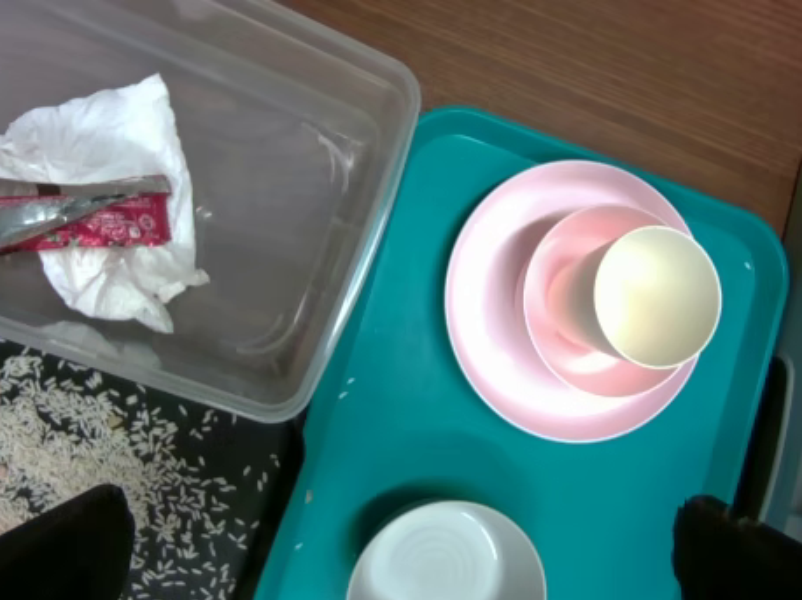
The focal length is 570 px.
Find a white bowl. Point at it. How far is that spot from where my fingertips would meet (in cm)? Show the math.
Where the fingertips would meet: pixel (401, 518), depth ≈ 9.5 cm
White bowl: pixel (449, 571), depth ≈ 37.4 cm
Forward = object depth − fingertip depth = 37.4 − 9.5 = 27.9 cm
Right of the fingertips ≈ 2.9 cm
Down from the fingertips ≈ 13.4 cm
Total distance = √(forward² + right² + down²) = √(27.9² + 2.9² + 13.4²) = 31.1 cm
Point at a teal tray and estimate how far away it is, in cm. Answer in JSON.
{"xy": [410, 445], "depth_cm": 37.5}
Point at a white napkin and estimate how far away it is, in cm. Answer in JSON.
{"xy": [102, 139], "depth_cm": 31.8}
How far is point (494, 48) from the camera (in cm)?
39.4
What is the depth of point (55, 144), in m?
0.31
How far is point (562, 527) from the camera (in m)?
0.39
